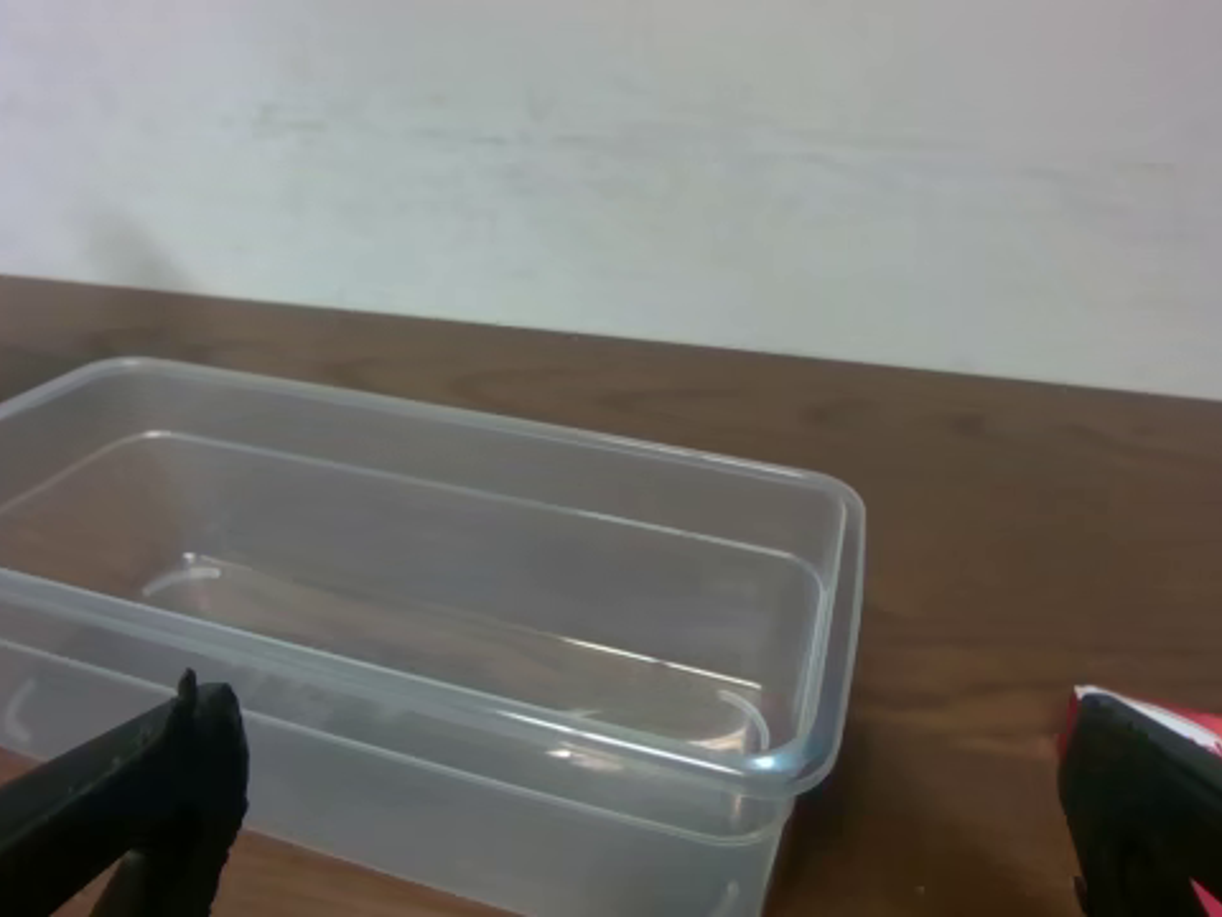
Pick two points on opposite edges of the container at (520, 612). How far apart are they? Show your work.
Actual span ≈ 15.7 cm
Edge pixels: (302, 843), (379, 399)
Apparent span = sqrt((379 - 302)^2 + (843 - 399)^2) = 451 px
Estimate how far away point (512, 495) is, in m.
0.321
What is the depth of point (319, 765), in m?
0.232
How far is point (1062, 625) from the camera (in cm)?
37.2
